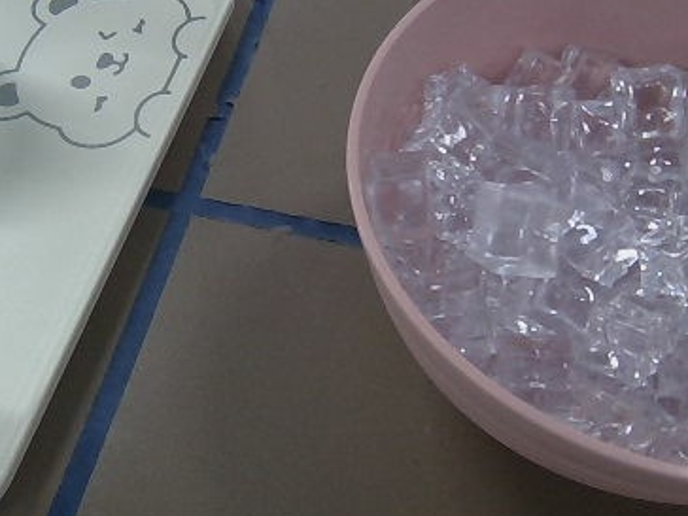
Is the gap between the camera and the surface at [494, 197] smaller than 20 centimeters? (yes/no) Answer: no
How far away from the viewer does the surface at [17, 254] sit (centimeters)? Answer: Maybe 35.6 centimeters.
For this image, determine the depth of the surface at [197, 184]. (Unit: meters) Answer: About 0.378 meters.
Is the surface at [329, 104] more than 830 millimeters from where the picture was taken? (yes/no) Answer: no
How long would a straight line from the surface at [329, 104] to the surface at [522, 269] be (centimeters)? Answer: Somewhere around 16.0 centimeters.
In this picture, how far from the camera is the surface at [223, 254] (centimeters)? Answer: Estimated at 35.9 centimeters.
